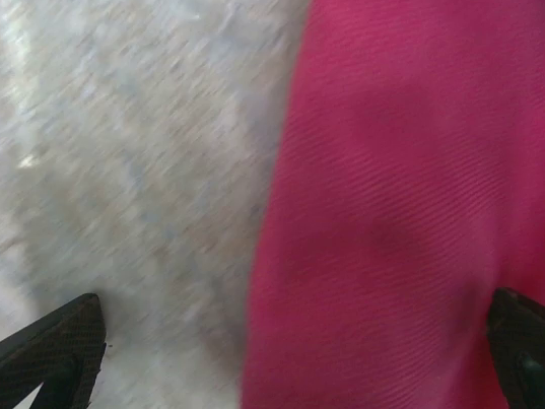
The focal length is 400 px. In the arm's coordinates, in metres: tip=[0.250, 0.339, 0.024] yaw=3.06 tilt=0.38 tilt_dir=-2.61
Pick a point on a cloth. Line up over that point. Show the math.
Cloth: pixel (441, 175)
Where the gripper would land: (295, 312)
Gap right in the picture ≈ 0.034 m
Gap up in the picture ≈ 0.032 m
Picture right, in the arm's axes = (cos(yaw), sin(yaw)) = (cos(3.06), sin(3.06)) = (-0.997, 0.082)
Picture up, in the arm's axes = (-sin(yaw), cos(yaw)) = (-0.082, -0.997)
Move = gap right * picture right + gap up * picture up = 0.034 * (-0.997, 0.082) + 0.032 * (-0.082, -0.997) = (-0.037, -0.029) m
Goal = tip + move = (0.250, 0.339) + (-0.037, -0.029) = (0.213, 0.310) m
Distance to move = sqrt((-0.037)^2 + (-0.029)^2) = 0.047 m
Lined up before the move (within 0.02 m)? 0.047 >= 0.02, so no
